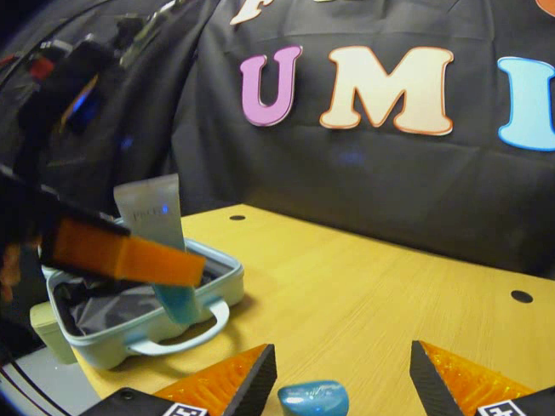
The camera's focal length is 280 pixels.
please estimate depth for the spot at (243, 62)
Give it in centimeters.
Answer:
~96.2cm
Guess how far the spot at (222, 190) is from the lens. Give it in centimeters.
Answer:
~113.7cm
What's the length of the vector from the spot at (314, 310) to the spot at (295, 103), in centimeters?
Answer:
~71.5cm
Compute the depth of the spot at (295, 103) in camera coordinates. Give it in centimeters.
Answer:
~84.2cm
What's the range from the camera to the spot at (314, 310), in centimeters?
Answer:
~44.1cm
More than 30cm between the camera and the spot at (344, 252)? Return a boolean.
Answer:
true
